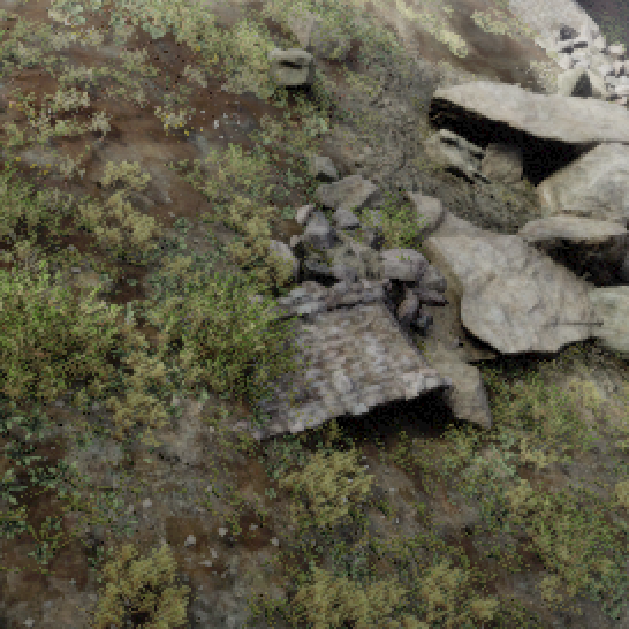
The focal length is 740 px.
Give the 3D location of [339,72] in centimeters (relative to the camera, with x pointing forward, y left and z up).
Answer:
(1690, -47, 506)

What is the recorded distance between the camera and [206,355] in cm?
934

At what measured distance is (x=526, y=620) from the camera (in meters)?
9.24

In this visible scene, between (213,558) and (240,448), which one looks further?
(240,448)

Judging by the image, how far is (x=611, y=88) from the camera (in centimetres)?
2380

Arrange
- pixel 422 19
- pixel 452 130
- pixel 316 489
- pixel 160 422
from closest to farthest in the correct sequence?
1. pixel 160 422
2. pixel 316 489
3. pixel 452 130
4. pixel 422 19

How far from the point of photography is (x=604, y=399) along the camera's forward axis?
12872 millimetres

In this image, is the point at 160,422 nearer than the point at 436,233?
Yes

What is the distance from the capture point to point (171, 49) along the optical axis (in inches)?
561

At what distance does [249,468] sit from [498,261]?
23.8ft

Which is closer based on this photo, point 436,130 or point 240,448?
point 240,448

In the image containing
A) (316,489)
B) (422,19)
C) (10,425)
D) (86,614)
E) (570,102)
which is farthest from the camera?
(422,19)

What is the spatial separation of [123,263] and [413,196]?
6.85 m

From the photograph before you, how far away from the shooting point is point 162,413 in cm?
839

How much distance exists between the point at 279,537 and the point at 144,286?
3861 mm

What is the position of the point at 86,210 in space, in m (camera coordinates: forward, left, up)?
(10.18, 3.14, 1.34)

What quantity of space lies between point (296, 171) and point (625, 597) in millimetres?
8755

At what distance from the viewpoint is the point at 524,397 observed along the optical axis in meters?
12.3

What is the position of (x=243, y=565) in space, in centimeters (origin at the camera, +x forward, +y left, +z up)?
(775, 80, -278)

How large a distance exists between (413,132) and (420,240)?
13.4 feet

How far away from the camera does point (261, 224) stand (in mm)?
11878

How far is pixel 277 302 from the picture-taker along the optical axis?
10.2 meters

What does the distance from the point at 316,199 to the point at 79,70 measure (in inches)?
172
